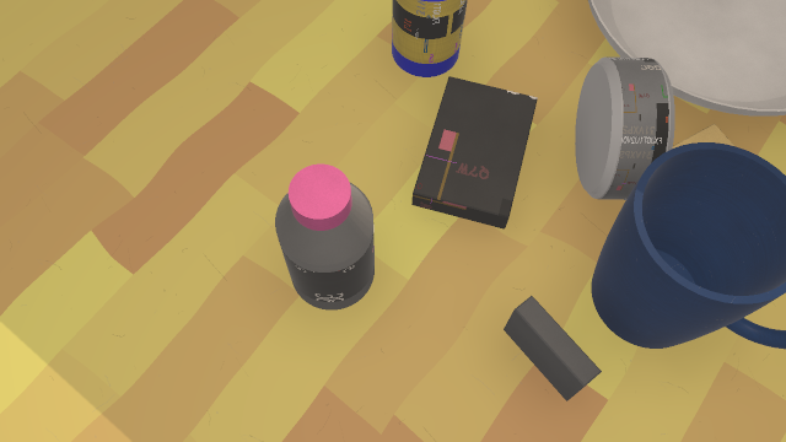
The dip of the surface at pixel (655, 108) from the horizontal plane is 17 degrees.
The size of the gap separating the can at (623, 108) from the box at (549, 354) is 7.9cm.
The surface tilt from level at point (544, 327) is 0 degrees.
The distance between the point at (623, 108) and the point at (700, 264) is 11.0cm.
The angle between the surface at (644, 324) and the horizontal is 85 degrees.
